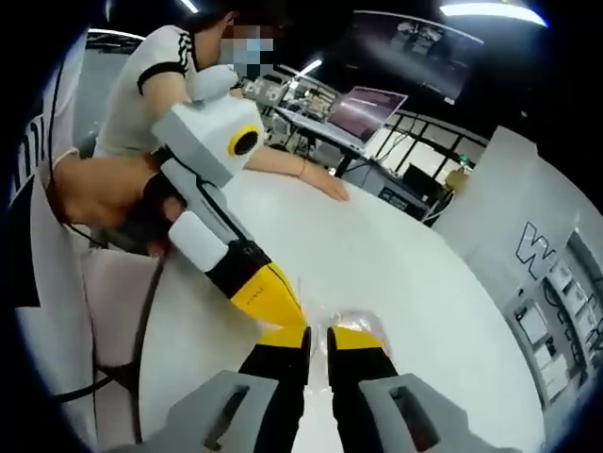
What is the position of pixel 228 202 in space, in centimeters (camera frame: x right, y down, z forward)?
(-11.2, -4.2, 24.7)

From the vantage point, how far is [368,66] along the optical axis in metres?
0.520

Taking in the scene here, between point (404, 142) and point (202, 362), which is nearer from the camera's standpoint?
point (202, 362)

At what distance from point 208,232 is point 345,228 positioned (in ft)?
0.970

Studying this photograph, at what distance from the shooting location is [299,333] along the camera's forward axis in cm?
9.4

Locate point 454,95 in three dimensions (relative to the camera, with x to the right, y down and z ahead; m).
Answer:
(0.410, -0.399, 0.360)

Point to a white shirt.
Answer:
(127,104)

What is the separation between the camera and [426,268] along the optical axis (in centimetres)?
43.4

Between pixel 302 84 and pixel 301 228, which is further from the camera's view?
pixel 302 84

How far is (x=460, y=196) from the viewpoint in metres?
2.323

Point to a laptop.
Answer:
(363, 104)

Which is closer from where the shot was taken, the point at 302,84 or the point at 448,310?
the point at 448,310

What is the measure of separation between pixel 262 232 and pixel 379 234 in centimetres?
29.4

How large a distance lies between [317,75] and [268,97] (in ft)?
4.659

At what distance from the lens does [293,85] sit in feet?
13.577

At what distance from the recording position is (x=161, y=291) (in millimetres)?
115

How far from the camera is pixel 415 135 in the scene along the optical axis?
375.4cm

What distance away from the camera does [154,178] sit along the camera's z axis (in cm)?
8.4

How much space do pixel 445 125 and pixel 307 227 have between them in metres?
4.674
